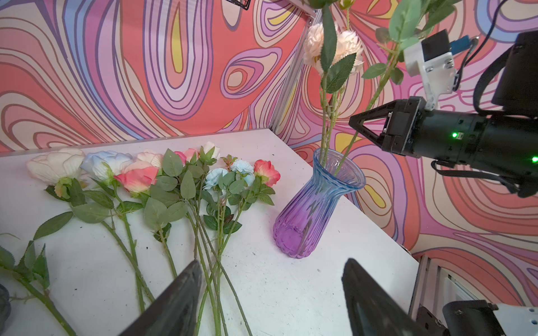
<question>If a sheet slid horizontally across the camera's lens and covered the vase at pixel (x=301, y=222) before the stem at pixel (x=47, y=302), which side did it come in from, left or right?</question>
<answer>right</answer>
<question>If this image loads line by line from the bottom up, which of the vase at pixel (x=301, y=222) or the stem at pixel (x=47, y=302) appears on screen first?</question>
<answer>the stem</answer>
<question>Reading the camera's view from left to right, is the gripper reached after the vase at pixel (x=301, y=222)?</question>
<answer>no</answer>
